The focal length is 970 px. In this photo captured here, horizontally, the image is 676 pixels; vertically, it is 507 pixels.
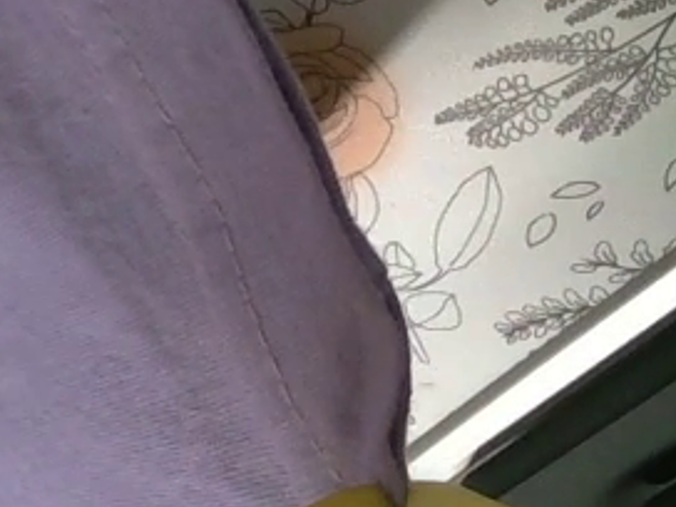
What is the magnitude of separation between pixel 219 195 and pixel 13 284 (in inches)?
1.75

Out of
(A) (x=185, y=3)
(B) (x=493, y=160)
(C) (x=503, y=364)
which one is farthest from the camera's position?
(C) (x=503, y=364)

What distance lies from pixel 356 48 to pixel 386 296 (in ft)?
0.11

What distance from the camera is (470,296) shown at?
0.15m

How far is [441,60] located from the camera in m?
0.13

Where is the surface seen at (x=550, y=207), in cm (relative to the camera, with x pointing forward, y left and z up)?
(14.3, -3.2, 0.7)

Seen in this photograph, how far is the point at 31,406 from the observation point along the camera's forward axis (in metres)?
0.17

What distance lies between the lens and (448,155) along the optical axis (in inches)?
5.48

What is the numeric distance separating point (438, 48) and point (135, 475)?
9.2 cm

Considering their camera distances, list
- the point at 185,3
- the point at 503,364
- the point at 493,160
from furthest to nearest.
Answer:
the point at 503,364
the point at 493,160
the point at 185,3

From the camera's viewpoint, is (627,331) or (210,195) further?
(627,331)

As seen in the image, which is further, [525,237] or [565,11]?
[525,237]

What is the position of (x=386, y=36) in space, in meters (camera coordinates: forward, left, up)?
(0.128, -0.007, 0.029)

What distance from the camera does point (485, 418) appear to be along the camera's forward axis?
17.3 cm

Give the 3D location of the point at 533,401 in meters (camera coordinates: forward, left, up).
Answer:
(0.169, -0.034, -0.025)

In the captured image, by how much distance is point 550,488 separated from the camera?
0.568ft

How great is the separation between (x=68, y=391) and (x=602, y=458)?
0.295 feet

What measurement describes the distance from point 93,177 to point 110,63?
0.02 metres

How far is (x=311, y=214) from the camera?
0.13 m

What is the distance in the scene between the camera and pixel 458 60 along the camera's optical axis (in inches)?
5.08

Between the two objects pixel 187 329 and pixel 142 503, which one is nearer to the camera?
pixel 187 329

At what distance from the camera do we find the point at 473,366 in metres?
0.17
